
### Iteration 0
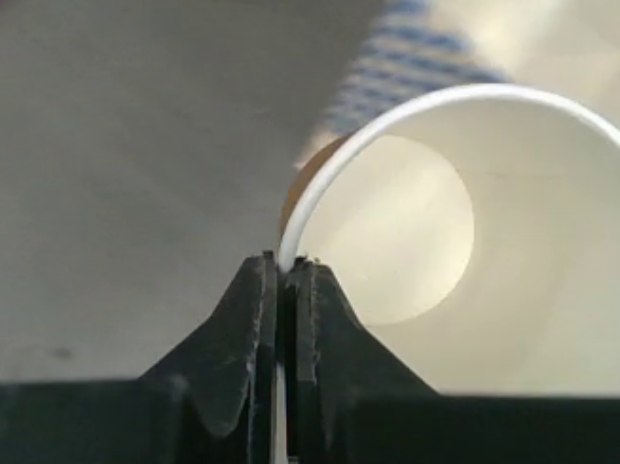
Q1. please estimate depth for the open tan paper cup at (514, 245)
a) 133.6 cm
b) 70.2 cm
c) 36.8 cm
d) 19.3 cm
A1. d) 19.3 cm

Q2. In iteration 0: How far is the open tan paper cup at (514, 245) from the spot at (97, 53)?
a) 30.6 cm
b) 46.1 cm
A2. b) 46.1 cm


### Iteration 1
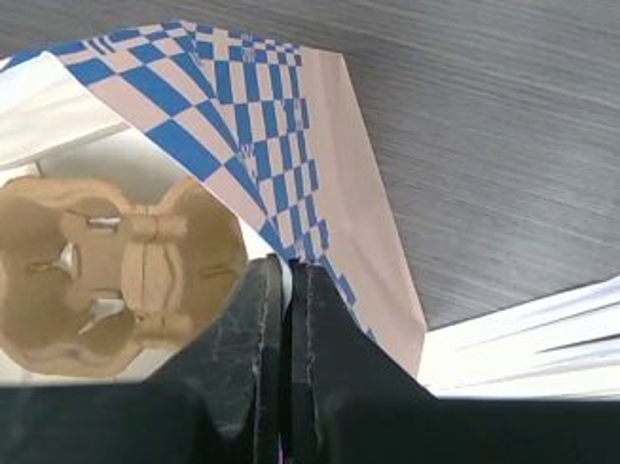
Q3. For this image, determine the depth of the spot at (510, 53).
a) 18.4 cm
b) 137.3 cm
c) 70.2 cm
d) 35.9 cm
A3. d) 35.9 cm

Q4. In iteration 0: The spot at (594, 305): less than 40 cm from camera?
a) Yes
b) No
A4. a) Yes

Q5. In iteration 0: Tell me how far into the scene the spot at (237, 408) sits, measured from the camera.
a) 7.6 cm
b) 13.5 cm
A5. a) 7.6 cm


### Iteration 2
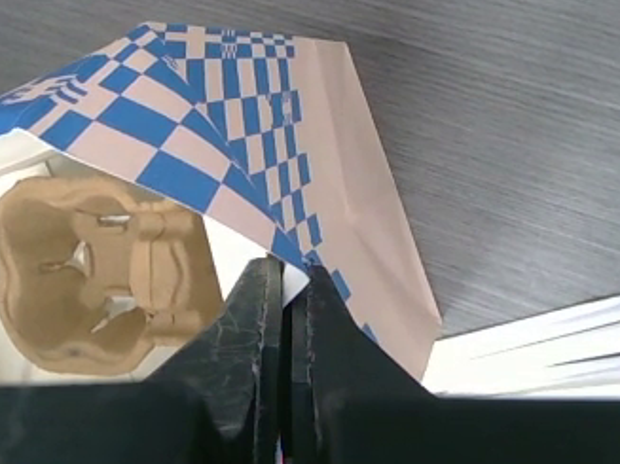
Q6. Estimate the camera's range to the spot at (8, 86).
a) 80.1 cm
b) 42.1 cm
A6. b) 42.1 cm

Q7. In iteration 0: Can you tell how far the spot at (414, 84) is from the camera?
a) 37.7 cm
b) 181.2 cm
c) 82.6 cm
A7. a) 37.7 cm

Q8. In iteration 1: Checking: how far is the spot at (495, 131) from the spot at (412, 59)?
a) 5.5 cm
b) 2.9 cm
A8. a) 5.5 cm


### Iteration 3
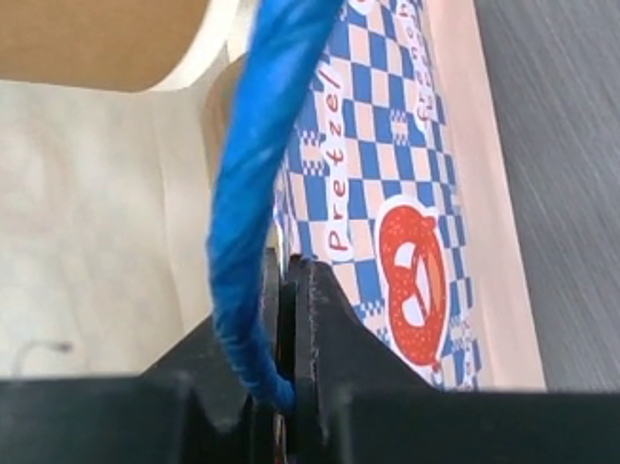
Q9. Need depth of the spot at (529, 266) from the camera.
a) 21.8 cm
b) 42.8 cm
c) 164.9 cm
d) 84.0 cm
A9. b) 42.8 cm

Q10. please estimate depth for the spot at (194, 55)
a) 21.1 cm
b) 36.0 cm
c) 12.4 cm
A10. a) 21.1 cm

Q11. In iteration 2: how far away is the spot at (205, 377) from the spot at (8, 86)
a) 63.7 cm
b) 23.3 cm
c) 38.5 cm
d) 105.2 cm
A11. c) 38.5 cm

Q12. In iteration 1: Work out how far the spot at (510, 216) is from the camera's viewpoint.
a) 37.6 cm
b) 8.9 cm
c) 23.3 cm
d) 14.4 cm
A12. a) 37.6 cm


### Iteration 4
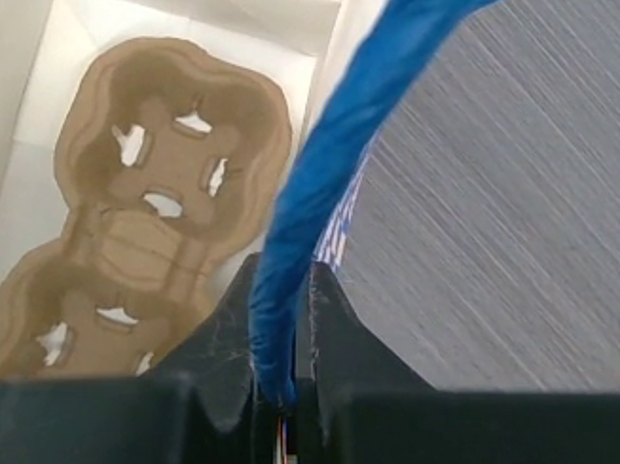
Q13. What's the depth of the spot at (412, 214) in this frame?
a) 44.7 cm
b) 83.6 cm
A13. a) 44.7 cm

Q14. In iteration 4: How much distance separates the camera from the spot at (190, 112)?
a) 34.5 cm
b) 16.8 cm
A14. a) 34.5 cm

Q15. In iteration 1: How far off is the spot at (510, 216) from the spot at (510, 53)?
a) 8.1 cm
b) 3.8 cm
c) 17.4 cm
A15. a) 8.1 cm

